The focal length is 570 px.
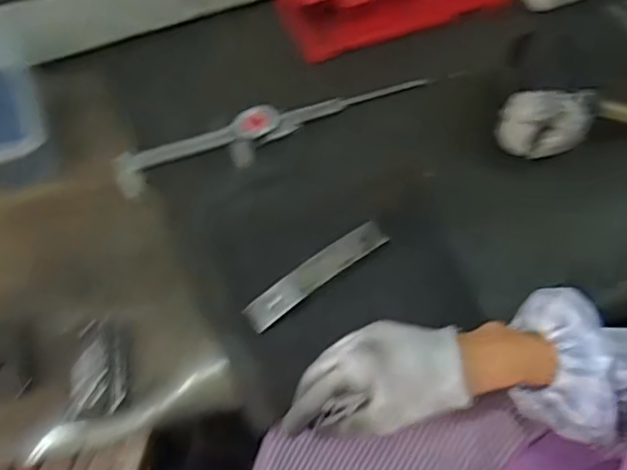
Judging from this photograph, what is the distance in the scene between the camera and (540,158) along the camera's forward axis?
0.590 metres

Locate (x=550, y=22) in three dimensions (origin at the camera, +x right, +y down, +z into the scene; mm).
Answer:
(267, -239, 646)

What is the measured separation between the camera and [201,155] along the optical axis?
56.3 cm

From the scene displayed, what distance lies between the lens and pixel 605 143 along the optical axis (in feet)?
1.962

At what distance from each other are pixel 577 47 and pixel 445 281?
13.29 inches

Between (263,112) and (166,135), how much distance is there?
0.105 meters

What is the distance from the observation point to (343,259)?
503mm

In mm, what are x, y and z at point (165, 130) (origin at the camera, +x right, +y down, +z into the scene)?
(-154, -109, 597)

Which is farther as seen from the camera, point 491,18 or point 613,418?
point 491,18

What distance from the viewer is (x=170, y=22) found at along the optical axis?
60.7cm

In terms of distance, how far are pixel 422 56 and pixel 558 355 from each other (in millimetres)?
408

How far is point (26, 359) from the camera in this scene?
48.3 centimetres

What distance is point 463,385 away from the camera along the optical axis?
380 millimetres

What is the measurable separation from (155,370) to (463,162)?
36.4cm

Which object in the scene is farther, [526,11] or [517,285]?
[526,11]

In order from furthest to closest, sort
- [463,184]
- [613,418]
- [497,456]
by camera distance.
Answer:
[463,184] > [497,456] > [613,418]

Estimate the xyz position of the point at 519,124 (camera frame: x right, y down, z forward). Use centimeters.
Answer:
(19.8, -10.7, 55.3)

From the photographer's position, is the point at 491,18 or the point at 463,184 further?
the point at 491,18

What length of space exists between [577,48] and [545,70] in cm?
4.2

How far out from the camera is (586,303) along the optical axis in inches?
15.82

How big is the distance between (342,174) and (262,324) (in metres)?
0.176

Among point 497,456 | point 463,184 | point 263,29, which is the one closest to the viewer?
point 497,456

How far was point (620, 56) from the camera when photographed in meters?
0.680
